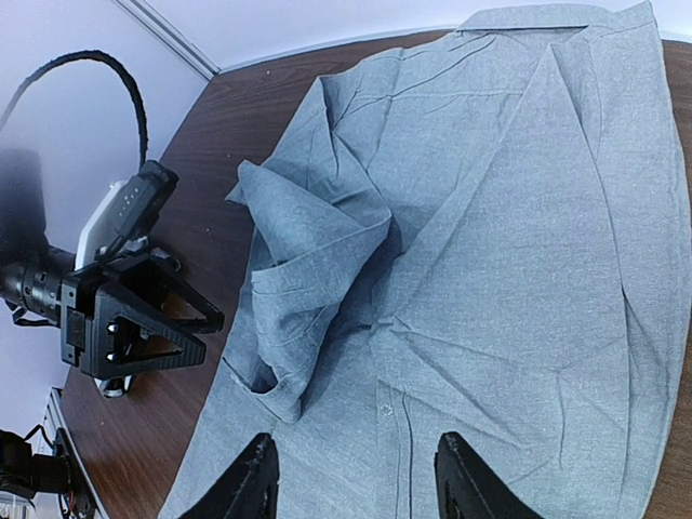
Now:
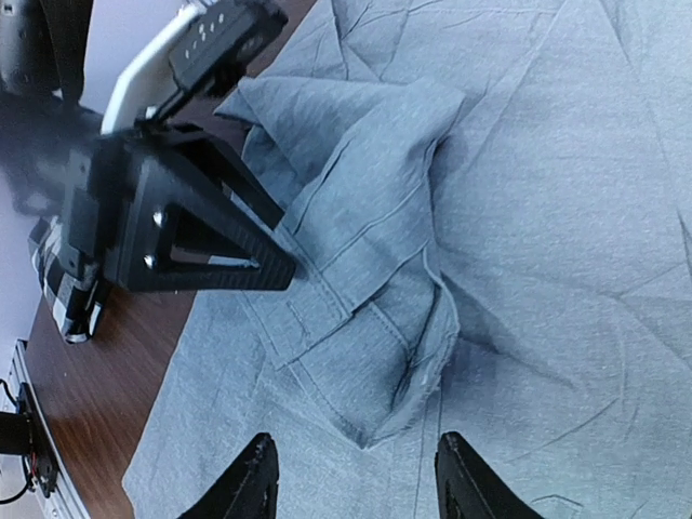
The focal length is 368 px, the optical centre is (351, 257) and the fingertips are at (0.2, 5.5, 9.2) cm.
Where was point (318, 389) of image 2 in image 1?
[320, 443]
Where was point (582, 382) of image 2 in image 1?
[525, 441]
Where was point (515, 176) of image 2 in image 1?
[476, 266]
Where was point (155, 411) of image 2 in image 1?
[187, 458]
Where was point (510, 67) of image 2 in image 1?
[478, 158]
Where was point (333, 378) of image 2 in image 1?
[331, 434]
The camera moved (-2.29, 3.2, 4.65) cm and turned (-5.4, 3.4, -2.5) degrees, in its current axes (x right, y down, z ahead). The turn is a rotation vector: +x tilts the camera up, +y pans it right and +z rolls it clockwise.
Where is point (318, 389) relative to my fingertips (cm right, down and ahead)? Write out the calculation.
In image 1: (320, 443)
Lens distortion: too large to triangulate
Estimated depth ≈ 17.9 cm
Right of the camera ≈ -1.7 cm
Down from the camera ≈ 6.8 cm
From the fingertips = (right, down, depth) - fingertips = (-1.7, 6.8, 17.9) - (0.2, 5.5, 9.2) = (-1.9, 1.3, 8.7) cm
Between the fingers? no
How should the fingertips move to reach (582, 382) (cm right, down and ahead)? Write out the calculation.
In image 1: (525, 441)
Lens distortion: too large to triangulate
Estimated depth ≈ 13.6 cm
Right of the camera ≈ 10.4 cm
Down from the camera ≈ 5.6 cm
From the fingertips = (right, down, depth) - fingertips = (10.4, 5.6, 13.6) - (0.2, 5.5, 9.2) = (10.2, 0.1, 4.4) cm
Between the fingers? no
